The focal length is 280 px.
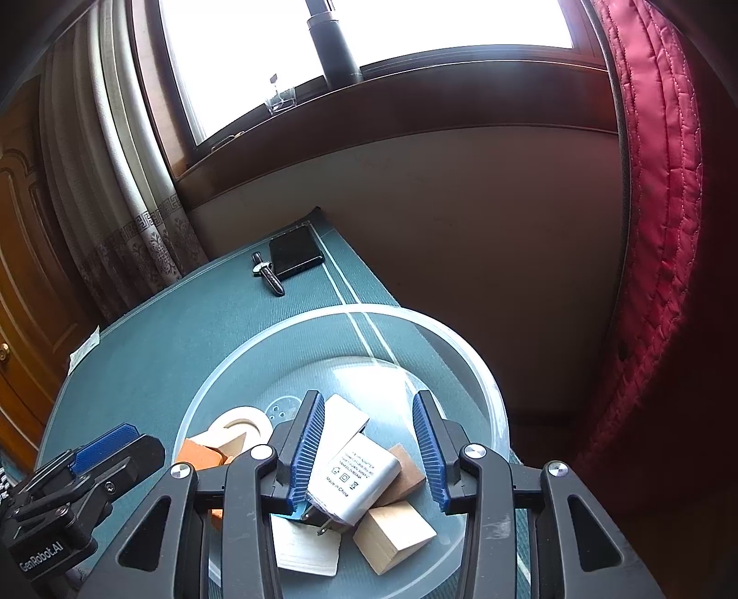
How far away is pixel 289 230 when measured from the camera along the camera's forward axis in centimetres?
53.4

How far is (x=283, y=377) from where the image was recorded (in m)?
0.240

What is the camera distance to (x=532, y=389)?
66.9 centimetres

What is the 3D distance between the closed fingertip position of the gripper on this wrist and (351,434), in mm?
36

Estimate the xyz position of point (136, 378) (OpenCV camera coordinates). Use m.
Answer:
(-0.340, 0.078, 0.305)

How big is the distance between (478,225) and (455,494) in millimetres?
481

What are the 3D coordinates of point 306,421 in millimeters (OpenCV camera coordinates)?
(-23, 35, 96)

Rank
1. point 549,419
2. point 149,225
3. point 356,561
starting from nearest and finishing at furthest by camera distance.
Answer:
point 356,561, point 149,225, point 549,419

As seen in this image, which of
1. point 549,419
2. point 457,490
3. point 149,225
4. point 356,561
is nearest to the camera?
point 457,490

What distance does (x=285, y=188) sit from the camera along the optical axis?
0.541 m

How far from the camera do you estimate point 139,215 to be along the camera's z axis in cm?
55.6

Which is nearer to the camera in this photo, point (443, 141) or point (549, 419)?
point (443, 141)

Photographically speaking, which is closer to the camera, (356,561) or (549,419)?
(356,561)

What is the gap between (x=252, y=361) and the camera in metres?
0.231

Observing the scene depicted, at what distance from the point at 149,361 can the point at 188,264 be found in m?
0.526

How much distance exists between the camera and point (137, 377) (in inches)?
12.04

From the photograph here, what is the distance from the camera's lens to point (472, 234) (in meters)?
0.475

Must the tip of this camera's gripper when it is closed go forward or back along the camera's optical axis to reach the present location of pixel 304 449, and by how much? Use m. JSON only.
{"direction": "back", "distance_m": 0.044}

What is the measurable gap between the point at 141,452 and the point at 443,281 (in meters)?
0.556

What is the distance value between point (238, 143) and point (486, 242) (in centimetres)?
56.3

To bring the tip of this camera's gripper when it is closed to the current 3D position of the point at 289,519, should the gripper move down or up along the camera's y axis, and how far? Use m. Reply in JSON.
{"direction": "down", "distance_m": 0.069}

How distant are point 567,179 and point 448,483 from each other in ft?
1.605

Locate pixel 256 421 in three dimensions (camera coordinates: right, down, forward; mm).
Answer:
(-80, 69, 181)

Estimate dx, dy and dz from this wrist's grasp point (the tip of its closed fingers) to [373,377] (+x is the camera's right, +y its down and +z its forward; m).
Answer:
(0.001, 0.004, 0.088)

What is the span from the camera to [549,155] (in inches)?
12.79

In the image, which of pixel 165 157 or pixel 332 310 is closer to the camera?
pixel 332 310

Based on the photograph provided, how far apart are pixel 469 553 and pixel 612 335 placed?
467 mm
